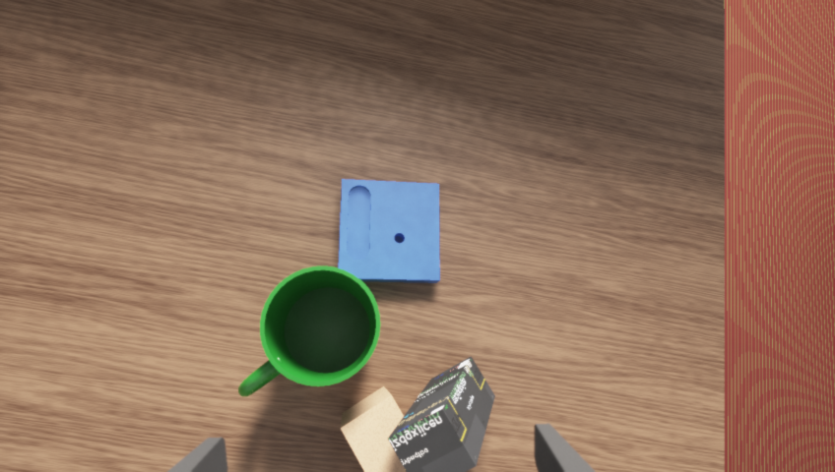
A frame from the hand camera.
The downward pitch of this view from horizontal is 75°.
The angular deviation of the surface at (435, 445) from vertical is 64°.
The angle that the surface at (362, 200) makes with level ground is 0°.
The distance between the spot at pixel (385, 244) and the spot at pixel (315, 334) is 10.3 cm.
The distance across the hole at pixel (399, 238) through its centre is 1.0 cm.
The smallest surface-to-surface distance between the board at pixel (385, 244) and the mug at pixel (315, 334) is 0.4 cm.
